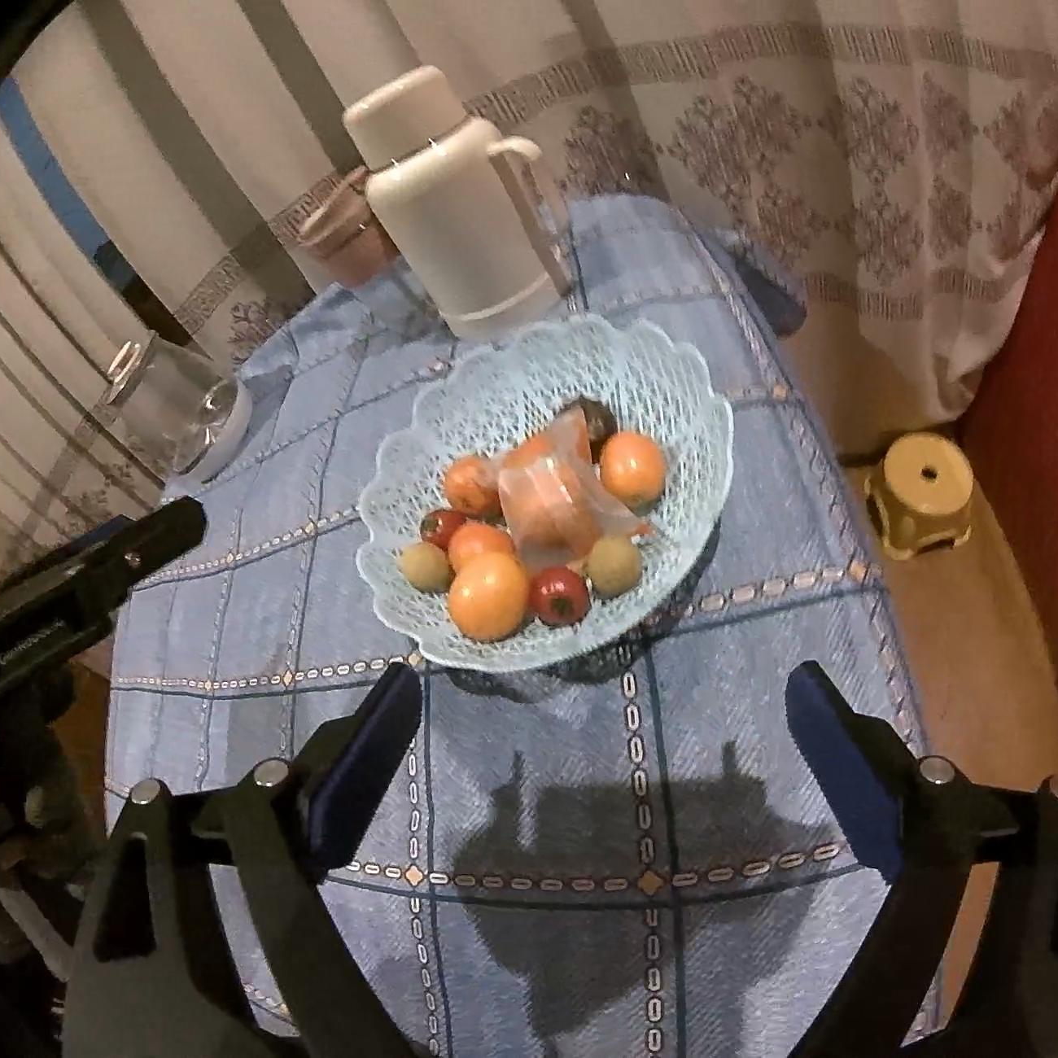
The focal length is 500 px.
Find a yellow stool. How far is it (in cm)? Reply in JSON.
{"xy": [919, 490], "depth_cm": 80.4}
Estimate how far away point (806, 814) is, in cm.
18.1
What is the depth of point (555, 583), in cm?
23.5
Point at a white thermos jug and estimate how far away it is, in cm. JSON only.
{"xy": [443, 189], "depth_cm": 28.9}
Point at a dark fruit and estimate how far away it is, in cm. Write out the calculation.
Location: (557, 596)
Opposite edges: (529, 596), (589, 596)
Size in the image = 589 - 529 = 60 px
Physical size ≈ 2.9 cm
Distance = focal length × physical size / size in the image = 500 × 2.9 / 60 = 24.2 cm
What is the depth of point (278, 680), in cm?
30.7
